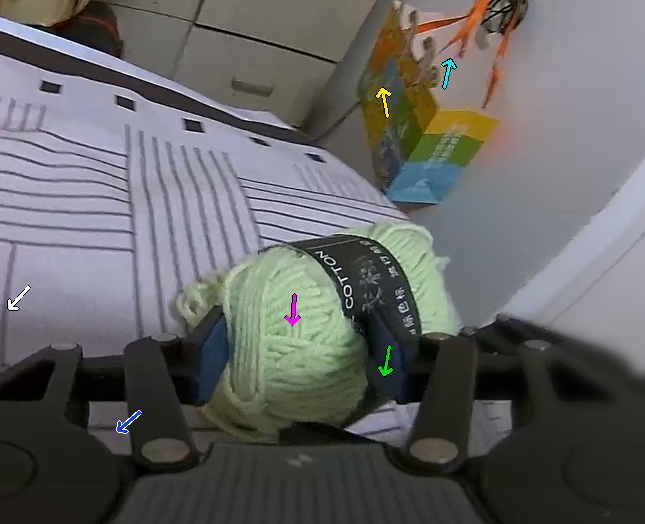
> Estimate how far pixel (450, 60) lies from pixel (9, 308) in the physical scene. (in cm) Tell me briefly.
About 56.9cm, straight-line.
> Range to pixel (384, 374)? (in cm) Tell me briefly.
Roughly 12.7cm.
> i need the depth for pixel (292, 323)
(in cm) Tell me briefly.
That's 13.9cm.
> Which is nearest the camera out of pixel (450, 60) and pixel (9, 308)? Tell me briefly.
Pixel (9, 308) is nearer the lens.
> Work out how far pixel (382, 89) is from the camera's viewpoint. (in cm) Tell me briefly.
It's roughly 66.9cm from the lens.
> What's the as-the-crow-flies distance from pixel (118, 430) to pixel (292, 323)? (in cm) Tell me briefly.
Straight line: 7.7cm.
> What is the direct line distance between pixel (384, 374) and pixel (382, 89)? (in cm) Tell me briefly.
They're about 62.3cm apart.
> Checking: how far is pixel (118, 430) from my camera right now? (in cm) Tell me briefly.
Looks like 14.5cm.
